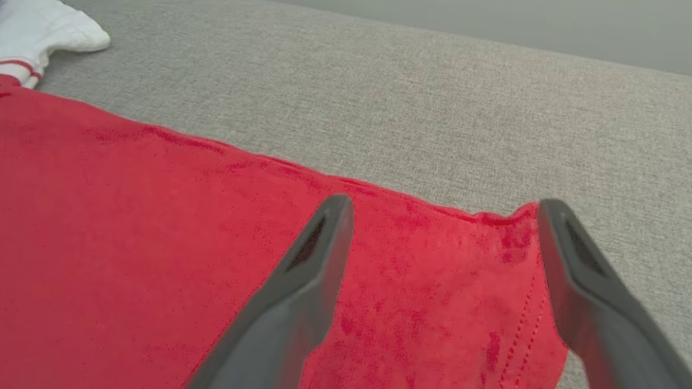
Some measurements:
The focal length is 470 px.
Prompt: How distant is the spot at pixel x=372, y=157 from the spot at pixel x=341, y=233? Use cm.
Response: 13.1 centimeters

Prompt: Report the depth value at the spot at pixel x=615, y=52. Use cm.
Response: 46.6 centimeters

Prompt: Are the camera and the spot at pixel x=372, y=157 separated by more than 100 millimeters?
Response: yes

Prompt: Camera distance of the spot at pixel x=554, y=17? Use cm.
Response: 46.9 centimeters

